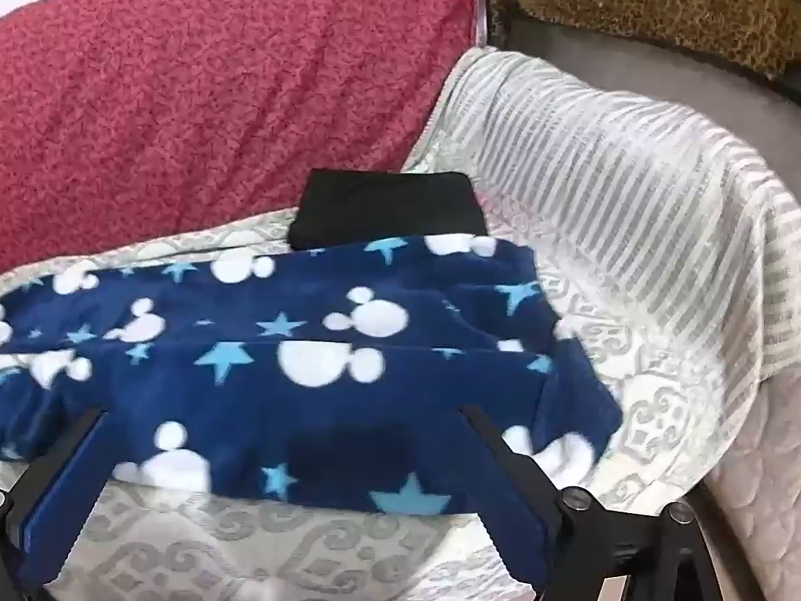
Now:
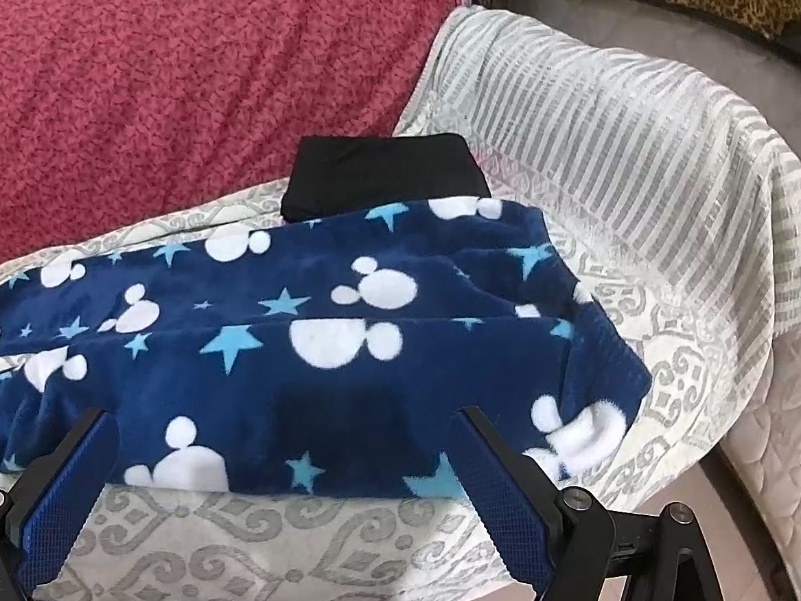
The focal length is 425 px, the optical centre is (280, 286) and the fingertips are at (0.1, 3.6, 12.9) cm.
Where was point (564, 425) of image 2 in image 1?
[535, 453]
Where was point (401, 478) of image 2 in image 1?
[369, 493]
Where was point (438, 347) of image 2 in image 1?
[417, 374]
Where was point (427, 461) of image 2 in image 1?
[396, 479]
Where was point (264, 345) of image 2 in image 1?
[254, 361]
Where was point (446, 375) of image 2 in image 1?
[422, 400]
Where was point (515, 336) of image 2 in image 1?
[493, 368]
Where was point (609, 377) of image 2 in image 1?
[580, 412]
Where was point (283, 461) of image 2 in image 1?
[259, 468]
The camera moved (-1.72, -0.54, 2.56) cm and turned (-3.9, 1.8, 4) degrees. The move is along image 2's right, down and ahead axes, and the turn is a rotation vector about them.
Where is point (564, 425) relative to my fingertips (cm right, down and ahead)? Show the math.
Match in image 1: (535, 453)
Lens distortion: too large to triangulate
Depth ≈ 24.3 cm
Right of the camera ≈ 20.4 cm
Down from the camera ≈ 10.0 cm
From the fingertips = (right, down, depth) - fingertips = (20.4, 10.0, 24.3) - (0.1, 3.6, 12.9) = (20.3, 6.4, 11.4) cm
Would the fingertips close on that exact spot? no
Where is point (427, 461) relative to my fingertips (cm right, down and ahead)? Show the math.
Match in image 1: (396, 479)
Lens distortion: too large to triangulate
Depth ≈ 25.1 cm
Right of the camera ≈ 9.7 cm
Down from the camera ≈ 11.6 cm
From the fingertips = (right, down, depth) - fingertips = (9.7, 11.6, 25.1) - (0.1, 3.6, 12.9) = (9.6, 8.0, 12.2) cm
Would the fingertips close on that exact spot? no
